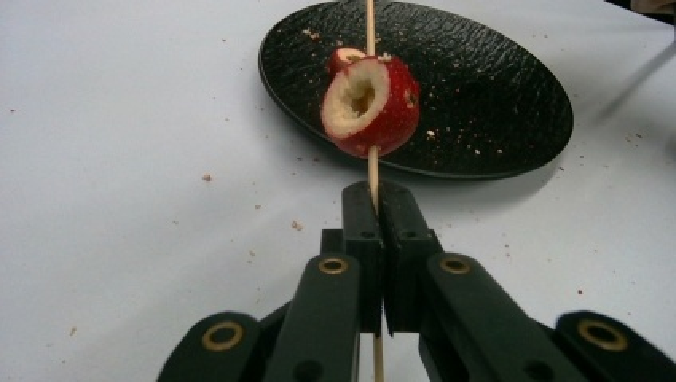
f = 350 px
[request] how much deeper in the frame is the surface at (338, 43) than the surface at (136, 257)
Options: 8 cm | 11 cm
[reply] 11 cm
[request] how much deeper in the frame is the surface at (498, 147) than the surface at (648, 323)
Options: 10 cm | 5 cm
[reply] 5 cm
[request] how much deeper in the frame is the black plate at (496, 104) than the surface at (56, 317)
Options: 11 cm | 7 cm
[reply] 11 cm
